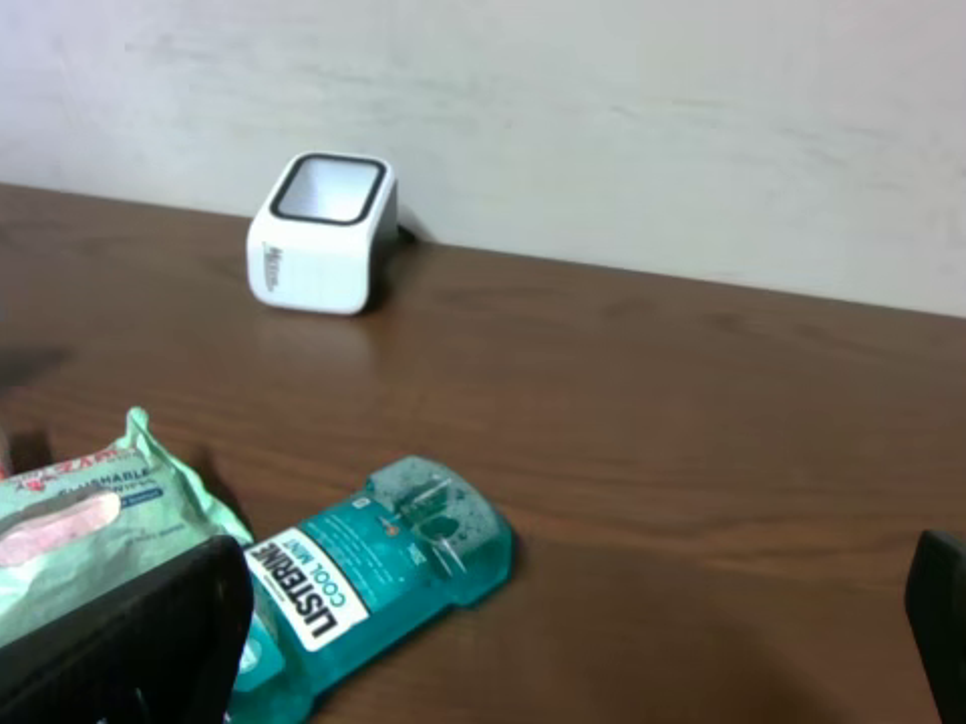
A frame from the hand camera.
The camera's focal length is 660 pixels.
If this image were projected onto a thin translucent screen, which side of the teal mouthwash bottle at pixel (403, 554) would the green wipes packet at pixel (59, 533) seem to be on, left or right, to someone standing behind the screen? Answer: right
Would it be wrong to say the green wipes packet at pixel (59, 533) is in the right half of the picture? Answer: yes
